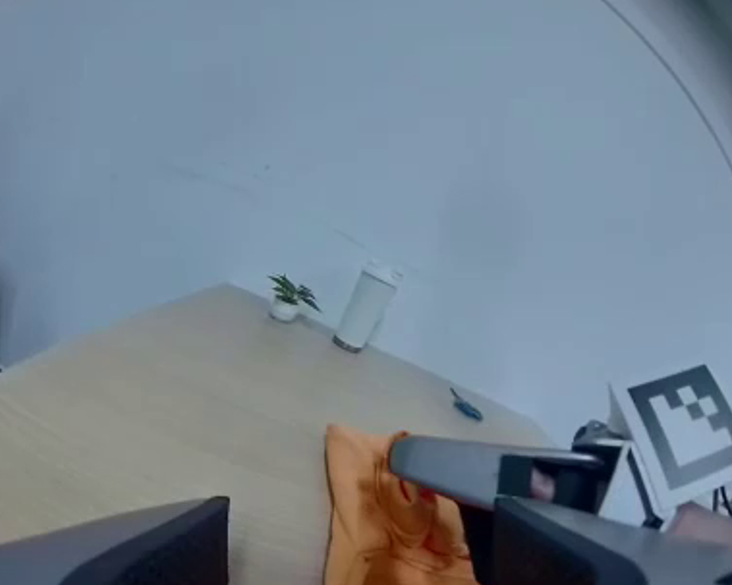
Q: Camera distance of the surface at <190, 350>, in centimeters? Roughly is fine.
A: 33cm from the camera.
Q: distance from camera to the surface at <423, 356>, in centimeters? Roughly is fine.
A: The camera is 75cm from the surface at <423, 356>.
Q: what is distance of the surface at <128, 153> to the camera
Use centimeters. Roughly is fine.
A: The camera is 62cm from the surface at <128, 153>.
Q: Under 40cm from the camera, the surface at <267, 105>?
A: No
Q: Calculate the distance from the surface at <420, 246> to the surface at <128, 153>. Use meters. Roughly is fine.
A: Around 0.77m, point to point.
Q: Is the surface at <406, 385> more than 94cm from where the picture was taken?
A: No
